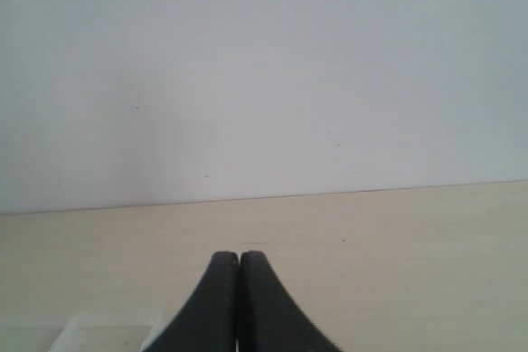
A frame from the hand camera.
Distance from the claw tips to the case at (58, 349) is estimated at 0.386 meters.
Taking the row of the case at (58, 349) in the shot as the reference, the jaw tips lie above it.
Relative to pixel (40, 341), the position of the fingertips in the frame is higher.
